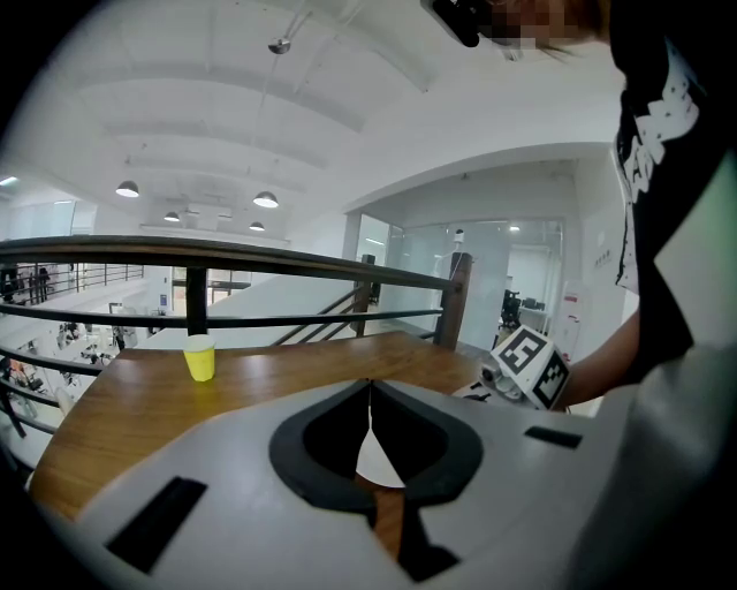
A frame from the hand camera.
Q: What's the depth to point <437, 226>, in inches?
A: 140.7 inches
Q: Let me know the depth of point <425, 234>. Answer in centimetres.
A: 380.0 centimetres
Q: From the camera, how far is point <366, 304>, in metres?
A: 2.581 metres
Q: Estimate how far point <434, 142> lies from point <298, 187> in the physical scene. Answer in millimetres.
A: 4108 millimetres
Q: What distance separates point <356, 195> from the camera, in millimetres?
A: 2637 millimetres
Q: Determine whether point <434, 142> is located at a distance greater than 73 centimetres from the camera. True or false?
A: true
